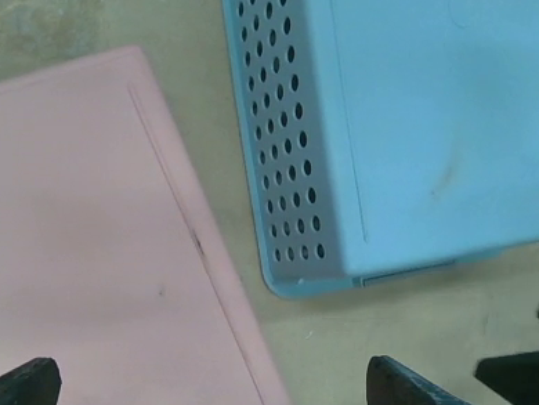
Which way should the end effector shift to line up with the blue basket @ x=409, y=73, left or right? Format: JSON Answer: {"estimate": "right"}
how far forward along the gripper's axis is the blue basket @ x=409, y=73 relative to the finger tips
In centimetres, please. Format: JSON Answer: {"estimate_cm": 18.4}
